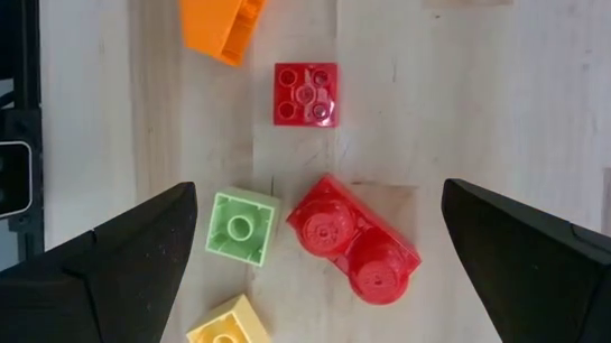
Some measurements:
Question: From this photo, how wide is the small green block seen at (244,209)? Tell me briefly.
Answer: Approximately 31 millimeters.

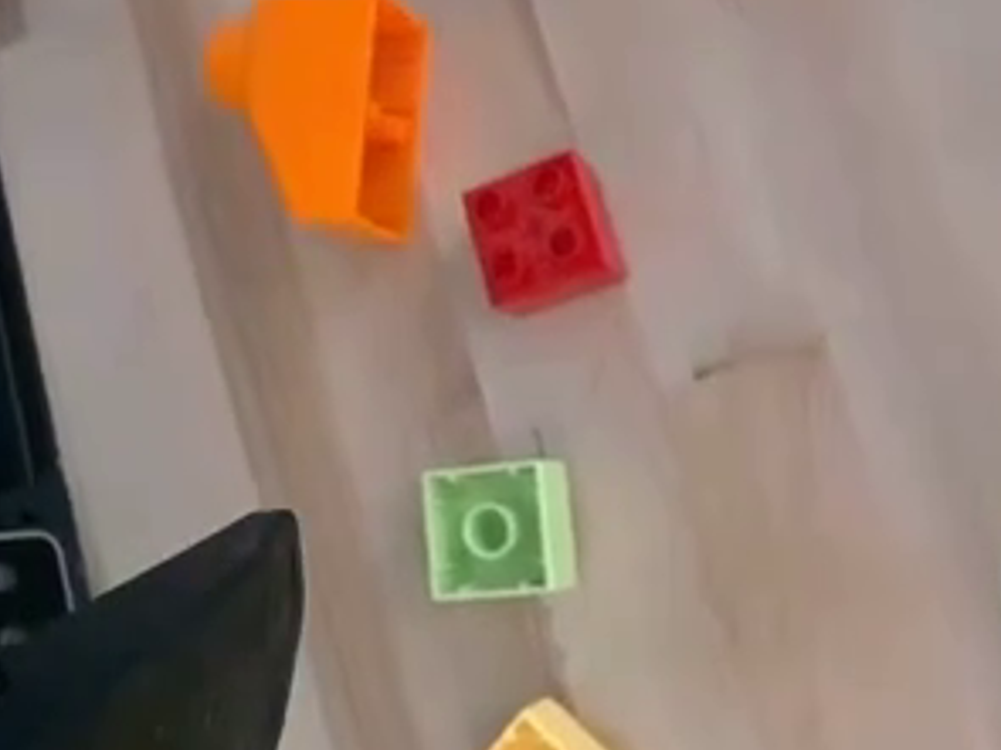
Question: From this photo, how wide is the small red square brick seen at (541,229)? Tell me briefly.
Answer: Approximately 33 millimeters.

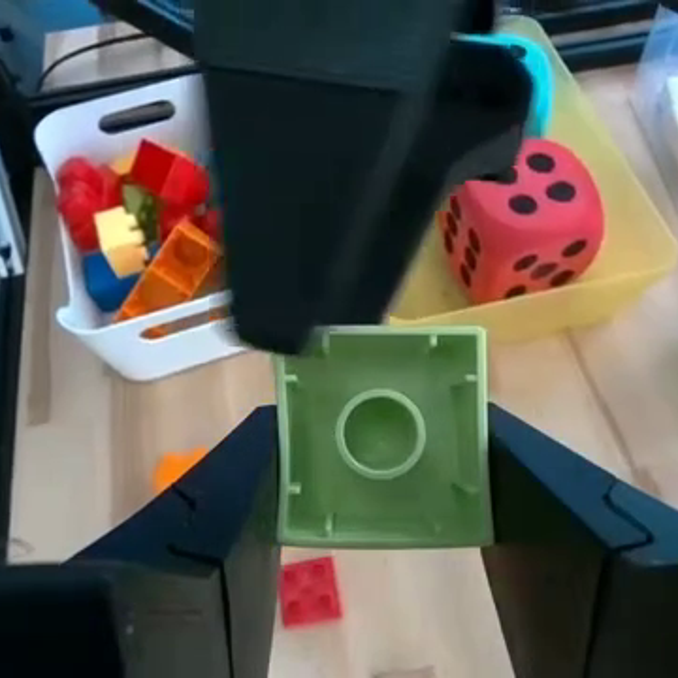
Question: From this photo, how wide is the green block seen at (381,394)? Tell me briefly.
Answer: Approximately 31 millimeters.

